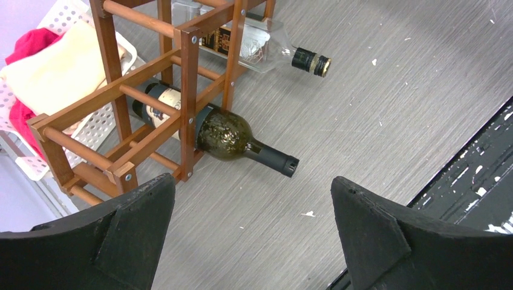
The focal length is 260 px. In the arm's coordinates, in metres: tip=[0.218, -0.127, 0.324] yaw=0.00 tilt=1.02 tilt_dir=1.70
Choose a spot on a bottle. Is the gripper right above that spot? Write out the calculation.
Bottle: at (225, 139)
Where the gripper would land: (292, 179)
Error right in the image ≈ -0.086 m
Error up in the image ≈ 0.057 m
Image right, in the arm's axes = (cos(yaw), sin(yaw)) = (cos(0.00), sin(0.00)) = (1.000, 0.000)
Image up, in the arm's axes = (-sin(yaw), cos(yaw)) = (0.000, 1.000)
Move = error right × image right + error up × image up = -0.086 × (1.000, 0.000) + 0.057 × (0.000, 1.000) = (-0.086, 0.057) m
New position = tip + move = (0.218, -0.127) + (-0.086, 0.057) = (0.132, -0.070) m
Length of the move = √((-0.086)² + 0.057²) = 0.103 m
Lined up (within 0.02 m)? 0.103 ≥ 0.02, so no
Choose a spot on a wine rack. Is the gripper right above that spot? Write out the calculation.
Wine rack: at (116, 179)
Where the gripper would land: (292, 179)
Error right in the image ≈ -0.155 m
Error up in the image ≈ -0.001 m
Image right, in the arm's axes = (cos(yaw), sin(yaw)) = (cos(0.00), sin(0.00)) = (1.000, 0.000)
Image up, in the arm's axes = (-sin(yaw), cos(yaw)) = (0.000, 1.000)
Move = error right × image right + error up × image up = -0.155 × (1.000, 0.000) + (-0.001) × (0.000, 1.000) = (-0.155, -0.001) m
New position = tip + move = (0.218, -0.127) + (-0.155, -0.001) = (0.063, -0.128) m
Length of the move = √((-0.155)² + (-0.001)²) = 0.155 m
Lined up (within 0.02 m)? 0.155 ≥ 0.02, so no
